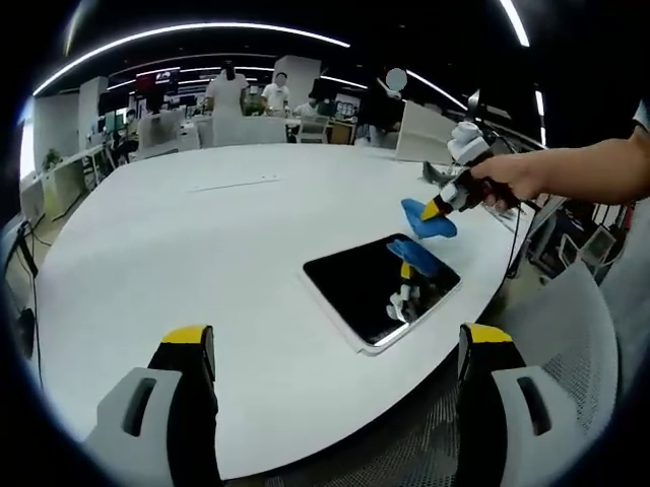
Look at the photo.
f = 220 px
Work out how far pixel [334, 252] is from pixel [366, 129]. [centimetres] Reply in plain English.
The distance is about 158.4 centimetres.

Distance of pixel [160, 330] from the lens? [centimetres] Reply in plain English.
Pixel [160, 330] sits about 17.9 centimetres away.

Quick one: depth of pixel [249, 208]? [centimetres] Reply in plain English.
Its depth is about 44.5 centimetres.

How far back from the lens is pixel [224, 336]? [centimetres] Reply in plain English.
The depth is 20.1 centimetres.

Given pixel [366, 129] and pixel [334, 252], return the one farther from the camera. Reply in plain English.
It's pixel [366, 129].

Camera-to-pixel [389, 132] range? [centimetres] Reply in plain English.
The depth is 153.2 centimetres.

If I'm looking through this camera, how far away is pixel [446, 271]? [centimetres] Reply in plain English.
It's roughly 34.8 centimetres from the lens.

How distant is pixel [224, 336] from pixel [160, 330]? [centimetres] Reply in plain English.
approx 8.7 centimetres

